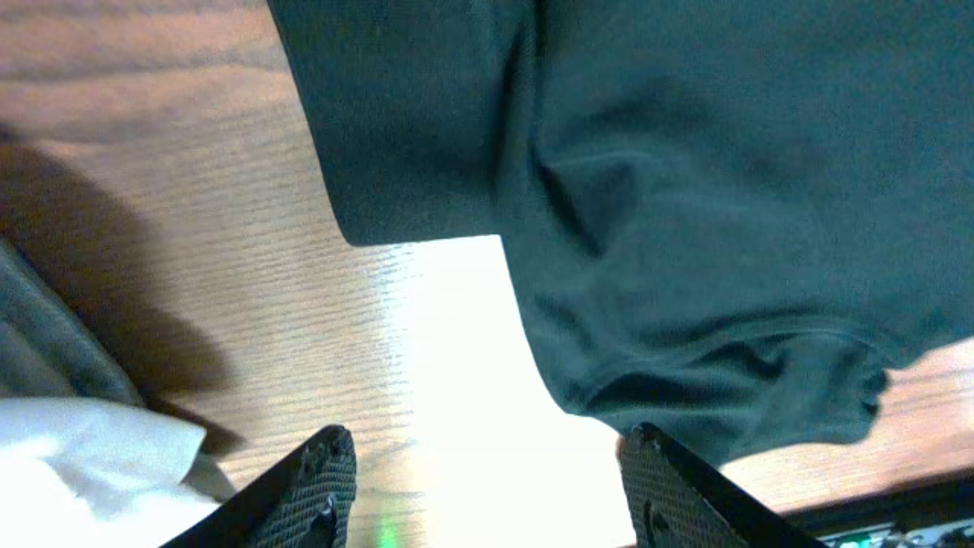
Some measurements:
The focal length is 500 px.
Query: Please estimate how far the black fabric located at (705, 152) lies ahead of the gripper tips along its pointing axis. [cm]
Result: approximately 11.3 cm
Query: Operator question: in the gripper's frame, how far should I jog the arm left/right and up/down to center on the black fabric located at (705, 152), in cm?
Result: right by 8.0 cm, then up by 3.2 cm
